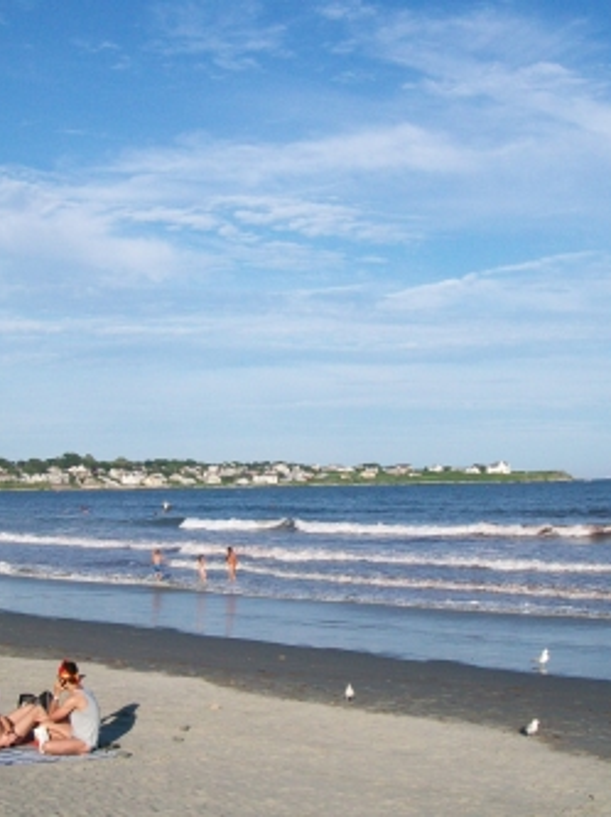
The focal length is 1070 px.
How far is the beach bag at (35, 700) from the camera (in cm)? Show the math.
Endpoints: (18, 696), (53, 701)
Real size ~ 33.4 cm
Size in the image = sqrt((53 - 18)**2 + (701 - 696)**2) = 35 px
Distance from the camera = focal length * real size / size in the image = 1070 * 33.4 / 35 = 1021.1 cm
